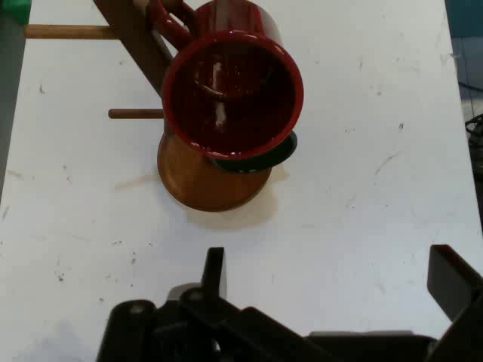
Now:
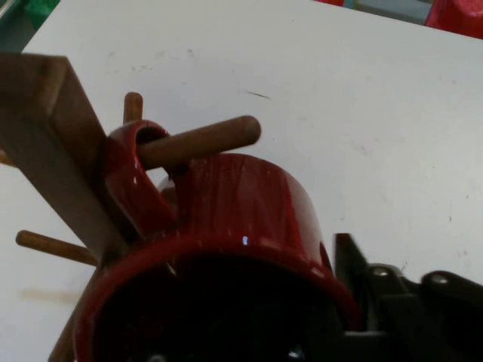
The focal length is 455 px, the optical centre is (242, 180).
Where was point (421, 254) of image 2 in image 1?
[370, 49]
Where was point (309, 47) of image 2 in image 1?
out of view
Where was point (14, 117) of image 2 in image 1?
out of view
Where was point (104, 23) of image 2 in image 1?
out of view
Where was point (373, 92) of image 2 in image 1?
out of view
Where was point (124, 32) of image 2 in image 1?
out of view
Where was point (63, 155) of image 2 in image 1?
[130, 13]
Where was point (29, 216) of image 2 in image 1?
[93, 135]
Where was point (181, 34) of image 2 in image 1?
out of view
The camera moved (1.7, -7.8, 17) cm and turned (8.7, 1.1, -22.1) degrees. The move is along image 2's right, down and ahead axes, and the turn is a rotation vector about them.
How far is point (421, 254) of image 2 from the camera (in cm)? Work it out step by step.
In image 1: (370, 49)
Lens distortion: small
Corrected for the turn = (370, 49) rotated by (-8.7, -1.1, 22.1) degrees = (384, 174)
Parallax in y = 174 - 254 = -80 px
Pixels from centre = 174 - 180 = -6 px
Depth = (focal length * move down - pixels from centre * move ahead) / parallax = (455 * (-7.8) - (-6) * 17) / (-80) = (-3549 - (-102)) / (-80) = -3447 / (-80) = 43.1 cm
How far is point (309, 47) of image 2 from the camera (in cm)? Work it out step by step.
In image 1: out of view, so can't triangulate
Depth by eye ≈ 56.5 cm
